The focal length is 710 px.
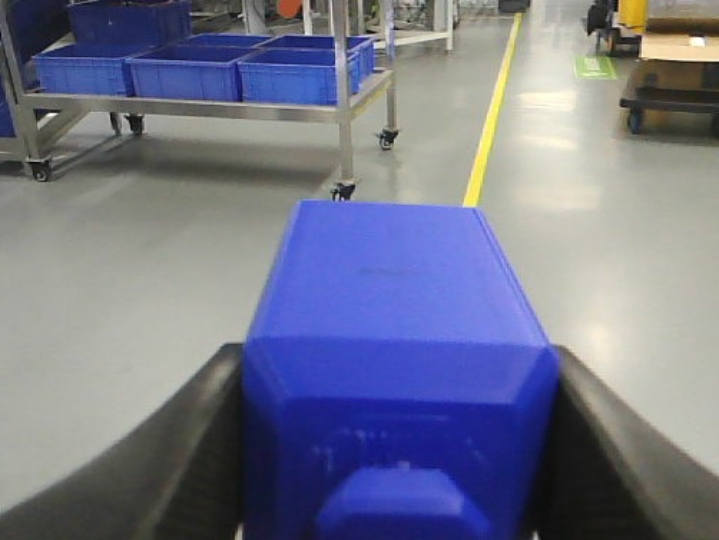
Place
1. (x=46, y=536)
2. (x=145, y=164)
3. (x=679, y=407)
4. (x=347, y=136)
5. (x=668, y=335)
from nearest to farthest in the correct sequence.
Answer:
1. (x=46, y=536)
2. (x=679, y=407)
3. (x=668, y=335)
4. (x=347, y=136)
5. (x=145, y=164)

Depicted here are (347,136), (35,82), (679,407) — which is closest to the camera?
(679,407)

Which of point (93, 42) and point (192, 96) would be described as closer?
point (192, 96)

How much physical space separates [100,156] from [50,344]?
5.343 ft

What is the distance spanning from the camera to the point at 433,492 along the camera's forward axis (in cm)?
9.4

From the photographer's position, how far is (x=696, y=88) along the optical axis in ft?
11.054

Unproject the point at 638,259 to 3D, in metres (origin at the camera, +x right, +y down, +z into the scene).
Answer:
(0.927, -0.032, 2.328)

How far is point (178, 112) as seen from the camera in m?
2.830

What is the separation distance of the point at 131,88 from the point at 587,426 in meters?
3.083

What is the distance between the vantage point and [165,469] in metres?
0.083

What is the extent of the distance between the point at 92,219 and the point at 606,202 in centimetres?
199.9

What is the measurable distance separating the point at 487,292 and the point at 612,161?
3.270m

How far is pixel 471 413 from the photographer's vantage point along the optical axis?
96 mm

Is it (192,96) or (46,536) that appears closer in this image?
(46,536)

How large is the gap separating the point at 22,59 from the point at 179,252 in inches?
51.58

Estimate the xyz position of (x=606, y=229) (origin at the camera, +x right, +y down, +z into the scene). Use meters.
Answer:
(0.897, -0.144, 2.533)

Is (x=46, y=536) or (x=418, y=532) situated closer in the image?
(x=46, y=536)

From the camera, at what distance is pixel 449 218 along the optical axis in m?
0.162

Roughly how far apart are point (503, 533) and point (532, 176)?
10.008 feet

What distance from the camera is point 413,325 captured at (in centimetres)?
11.0

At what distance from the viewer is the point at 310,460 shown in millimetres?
99

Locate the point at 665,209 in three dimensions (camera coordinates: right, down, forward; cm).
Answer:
(116.9, -22.9, 265.9)

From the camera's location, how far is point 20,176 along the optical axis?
325.1 cm
